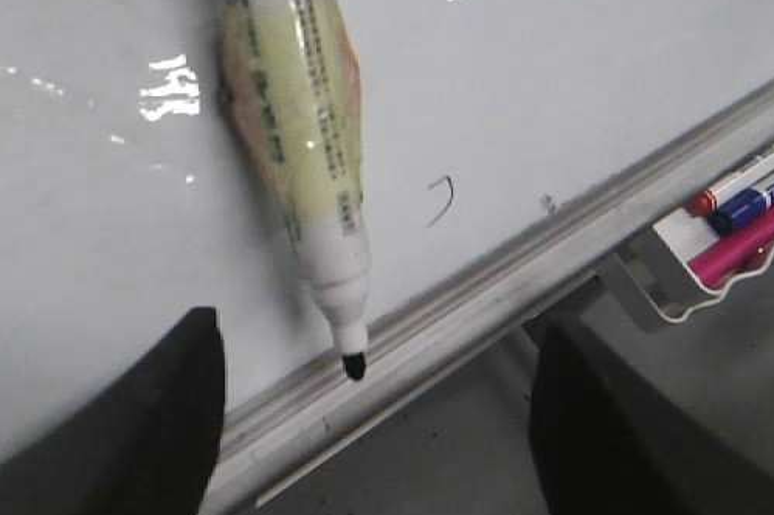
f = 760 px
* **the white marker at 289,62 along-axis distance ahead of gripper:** 5 centimeters
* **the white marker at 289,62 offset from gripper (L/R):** left by 2 centimeters
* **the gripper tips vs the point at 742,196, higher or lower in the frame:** lower
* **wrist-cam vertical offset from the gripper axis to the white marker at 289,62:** up by 3 centimeters
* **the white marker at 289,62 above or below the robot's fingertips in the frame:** above
